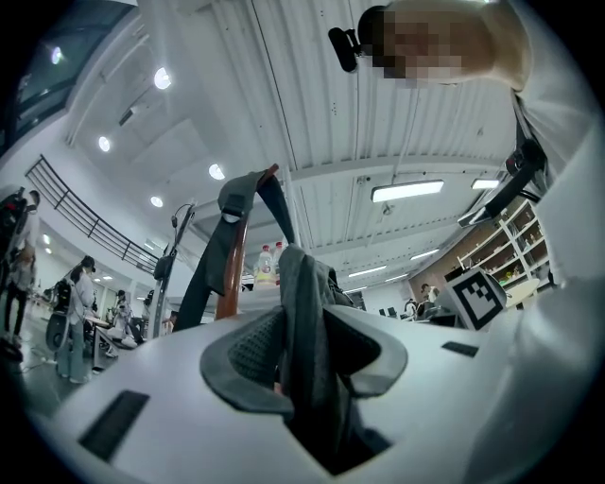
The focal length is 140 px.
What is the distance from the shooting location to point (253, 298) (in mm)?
400

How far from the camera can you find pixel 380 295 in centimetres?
483.7

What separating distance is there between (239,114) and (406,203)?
2.864 meters

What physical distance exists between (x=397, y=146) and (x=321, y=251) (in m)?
2.438

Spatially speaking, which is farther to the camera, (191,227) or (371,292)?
(371,292)

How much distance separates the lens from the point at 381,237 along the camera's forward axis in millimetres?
3086

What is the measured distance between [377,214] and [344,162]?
1.381 meters

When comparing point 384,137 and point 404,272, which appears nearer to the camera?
point 384,137

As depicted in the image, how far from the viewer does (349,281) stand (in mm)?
4802

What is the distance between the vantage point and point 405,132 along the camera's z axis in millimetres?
1198

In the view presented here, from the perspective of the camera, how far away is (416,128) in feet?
3.759

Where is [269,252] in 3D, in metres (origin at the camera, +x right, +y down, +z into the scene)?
(-0.128, 0.049, 0.558)

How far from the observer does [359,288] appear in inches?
195.99

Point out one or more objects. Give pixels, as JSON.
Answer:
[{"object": "strap", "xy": [234, 198]}]

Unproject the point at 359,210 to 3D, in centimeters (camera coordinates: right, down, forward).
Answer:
(98.5, -51.9, 232.0)

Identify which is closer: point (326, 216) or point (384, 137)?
point (384, 137)

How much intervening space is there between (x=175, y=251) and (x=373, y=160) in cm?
197.4

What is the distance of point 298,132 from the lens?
1.204m
